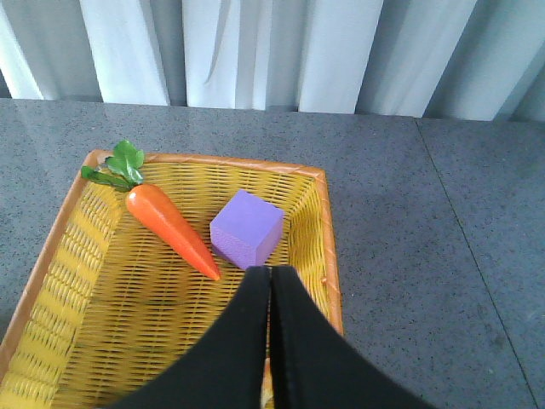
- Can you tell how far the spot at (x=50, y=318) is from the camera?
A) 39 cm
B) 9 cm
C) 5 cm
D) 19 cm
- A) 39 cm
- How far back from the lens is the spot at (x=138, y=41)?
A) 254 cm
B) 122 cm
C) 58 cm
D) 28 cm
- C) 58 cm
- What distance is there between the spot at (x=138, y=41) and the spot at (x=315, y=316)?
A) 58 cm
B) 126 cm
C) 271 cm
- A) 58 cm
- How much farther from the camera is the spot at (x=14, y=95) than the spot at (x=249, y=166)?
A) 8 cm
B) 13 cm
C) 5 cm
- B) 13 cm
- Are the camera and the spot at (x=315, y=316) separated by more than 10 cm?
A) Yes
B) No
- B) No
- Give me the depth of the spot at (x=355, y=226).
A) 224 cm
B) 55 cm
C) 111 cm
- B) 55 cm
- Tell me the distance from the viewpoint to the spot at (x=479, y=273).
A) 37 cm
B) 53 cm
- B) 53 cm
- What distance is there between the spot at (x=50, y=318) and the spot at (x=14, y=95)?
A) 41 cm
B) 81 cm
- A) 41 cm
